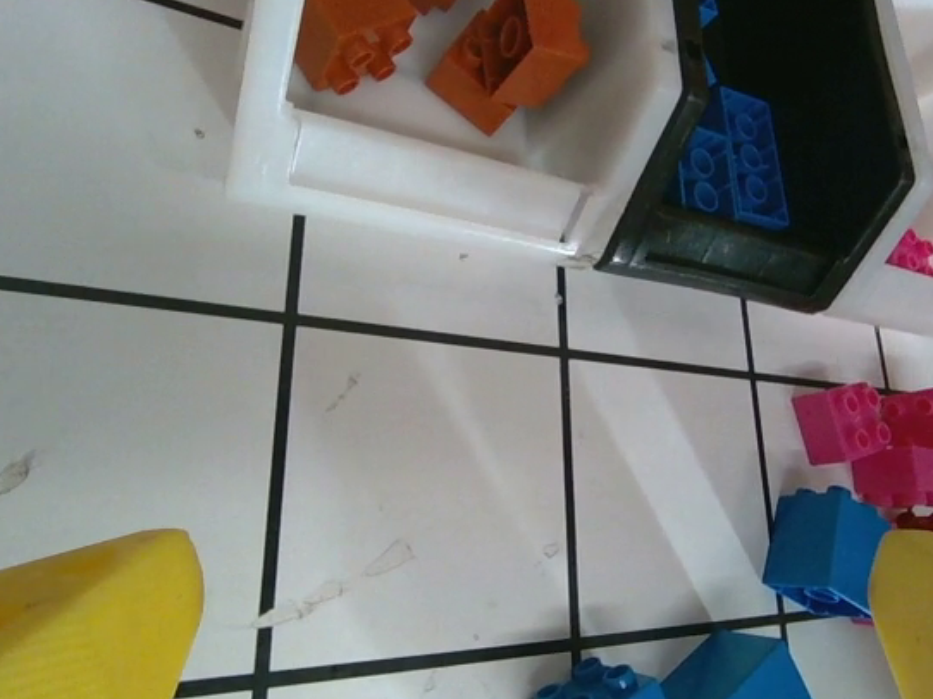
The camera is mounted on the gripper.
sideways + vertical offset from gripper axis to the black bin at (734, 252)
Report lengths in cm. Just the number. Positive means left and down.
-7.8, 2.1
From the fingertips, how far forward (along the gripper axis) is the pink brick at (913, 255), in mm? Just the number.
257
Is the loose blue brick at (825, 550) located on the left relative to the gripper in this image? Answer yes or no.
no
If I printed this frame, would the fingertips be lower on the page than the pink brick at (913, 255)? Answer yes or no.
yes
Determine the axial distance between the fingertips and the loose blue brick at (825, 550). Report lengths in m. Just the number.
0.122
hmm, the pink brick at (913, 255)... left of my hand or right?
right
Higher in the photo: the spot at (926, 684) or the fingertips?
the fingertips
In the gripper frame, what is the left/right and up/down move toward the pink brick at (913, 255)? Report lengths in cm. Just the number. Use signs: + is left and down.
-19.7, 5.5
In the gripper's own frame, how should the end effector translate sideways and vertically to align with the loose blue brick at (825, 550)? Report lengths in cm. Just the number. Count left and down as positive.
-11.2, 12.2
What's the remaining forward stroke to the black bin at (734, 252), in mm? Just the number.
175
